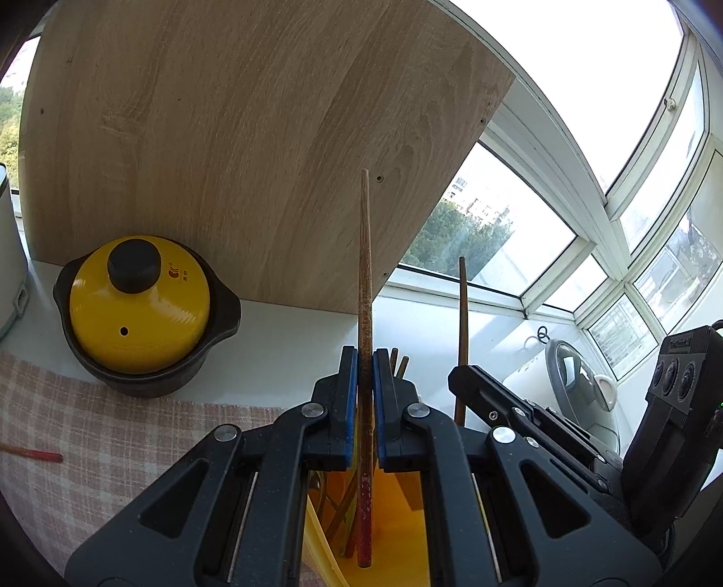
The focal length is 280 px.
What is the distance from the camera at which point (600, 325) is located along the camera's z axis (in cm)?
111.2

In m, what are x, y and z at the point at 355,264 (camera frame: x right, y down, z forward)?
(-0.009, -0.028, 0.362)

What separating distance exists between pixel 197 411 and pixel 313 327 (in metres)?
0.20

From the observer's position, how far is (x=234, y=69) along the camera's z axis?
0.542 feet

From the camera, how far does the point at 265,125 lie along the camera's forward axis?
0.696 feet

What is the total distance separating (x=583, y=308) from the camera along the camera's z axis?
1.13m

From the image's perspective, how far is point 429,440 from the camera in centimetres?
6.6

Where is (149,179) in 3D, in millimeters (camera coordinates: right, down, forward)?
(-210, -105, 201)

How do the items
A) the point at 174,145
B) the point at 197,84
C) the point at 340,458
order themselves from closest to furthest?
the point at 340,458, the point at 197,84, the point at 174,145

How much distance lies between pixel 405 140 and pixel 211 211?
21.5 cm

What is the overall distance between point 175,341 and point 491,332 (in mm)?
635

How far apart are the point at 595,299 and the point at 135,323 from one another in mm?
1660

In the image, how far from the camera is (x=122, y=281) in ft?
0.51

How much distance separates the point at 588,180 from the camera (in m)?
0.40

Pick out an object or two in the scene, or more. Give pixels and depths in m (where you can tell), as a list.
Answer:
- upright red-tipped chopstick (364, 316)
- yellow-lidded pot (140, 312): 0.162 m
- checked cloth (113, 443)
- yellow holder (407, 519): 0.176 m

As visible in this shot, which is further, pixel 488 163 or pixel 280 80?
pixel 488 163

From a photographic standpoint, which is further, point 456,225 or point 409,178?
point 456,225

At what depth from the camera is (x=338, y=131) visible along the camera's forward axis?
237 mm
